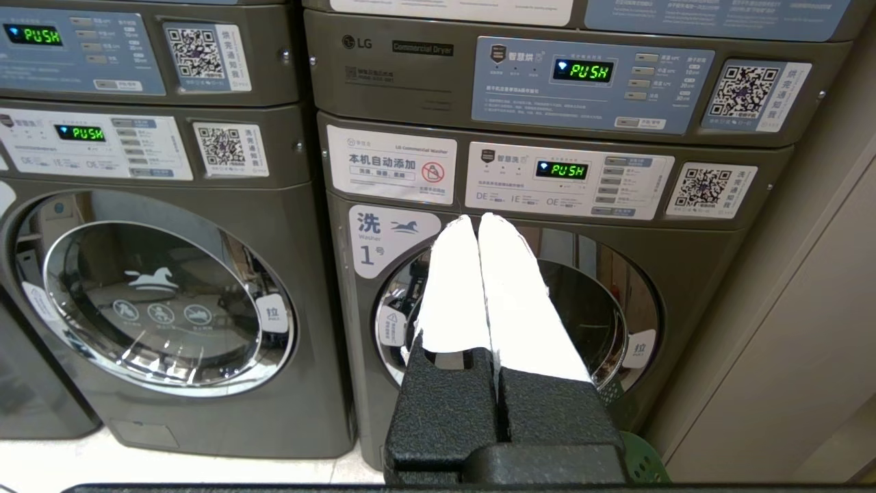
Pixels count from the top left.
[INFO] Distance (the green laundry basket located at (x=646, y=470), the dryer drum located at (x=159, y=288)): 109.4 centimeters.
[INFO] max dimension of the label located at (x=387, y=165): 19.0 centimeters.
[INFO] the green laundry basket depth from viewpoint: 97.3 centimeters.
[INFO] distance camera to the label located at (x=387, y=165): 65.7 centimeters.
